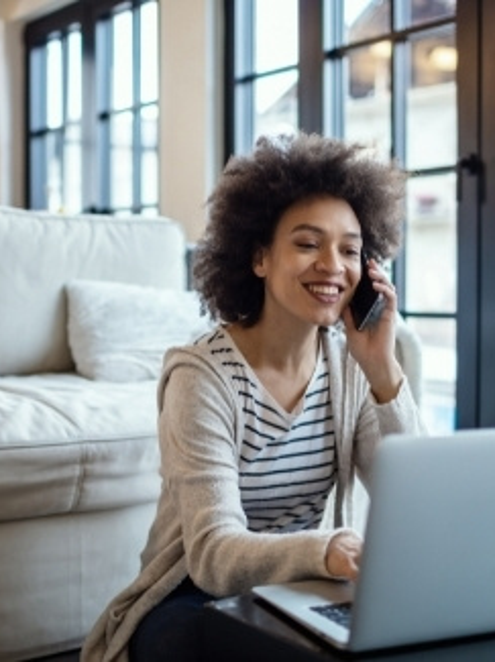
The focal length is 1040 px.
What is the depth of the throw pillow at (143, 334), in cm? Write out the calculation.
Edges: (66, 327), (210, 327)
Actual span ≈ 39.0 cm
Span in the image = 210 - 66 = 144 px
Depth = focal length × actual span / span in the image = 1040 × 39.0 / 144 = 281.7 cm
